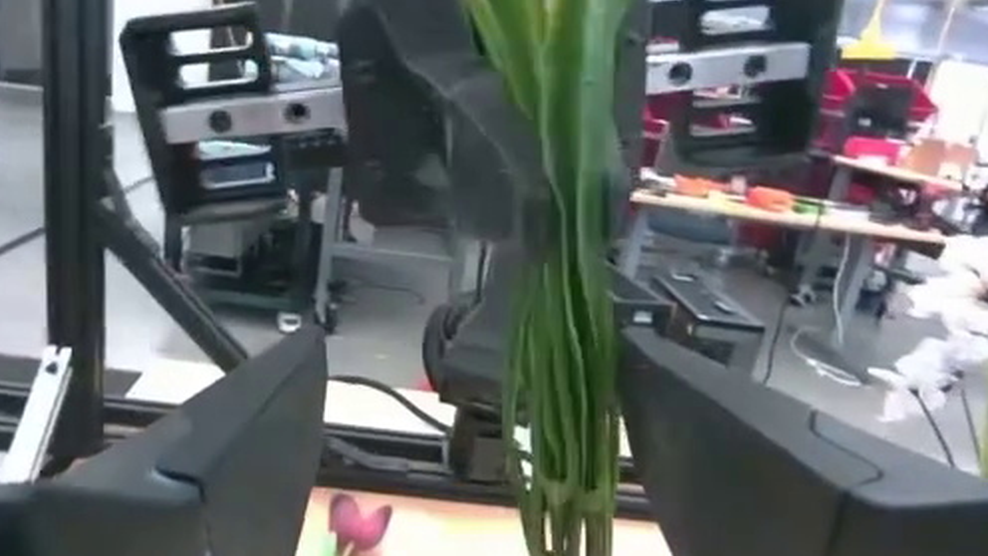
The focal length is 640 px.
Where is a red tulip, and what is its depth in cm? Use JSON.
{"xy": [359, 529], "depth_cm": 49.2}
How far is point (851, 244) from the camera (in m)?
3.276
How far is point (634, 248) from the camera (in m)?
3.250
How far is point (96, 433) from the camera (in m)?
0.565
